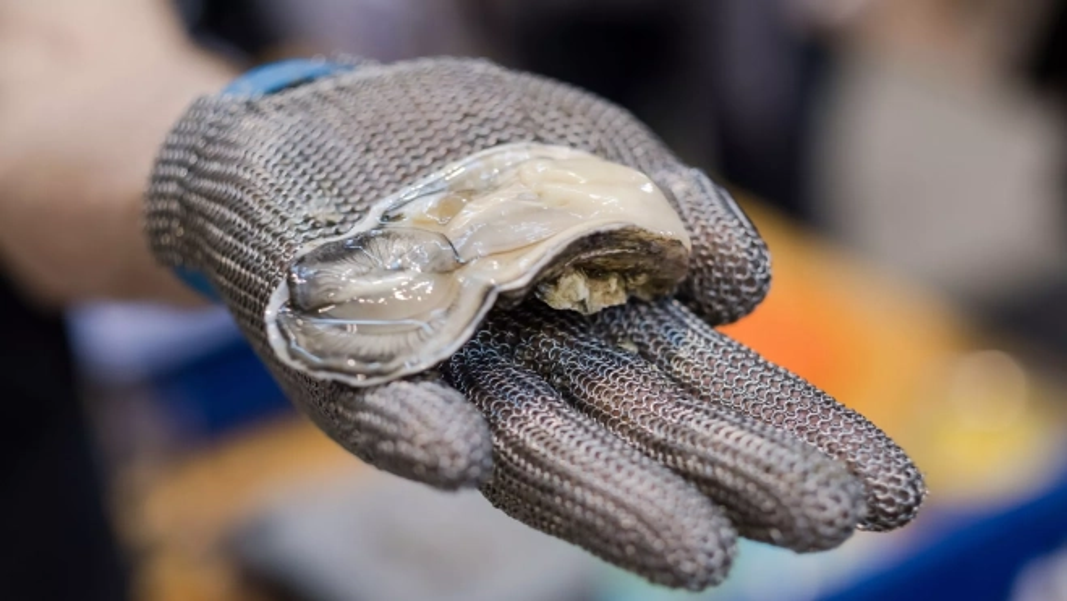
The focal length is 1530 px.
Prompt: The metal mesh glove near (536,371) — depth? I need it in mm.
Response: 369 mm.

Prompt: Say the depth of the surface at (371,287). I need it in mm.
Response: 356 mm.

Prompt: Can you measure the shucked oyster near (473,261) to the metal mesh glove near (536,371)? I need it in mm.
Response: 31 mm.

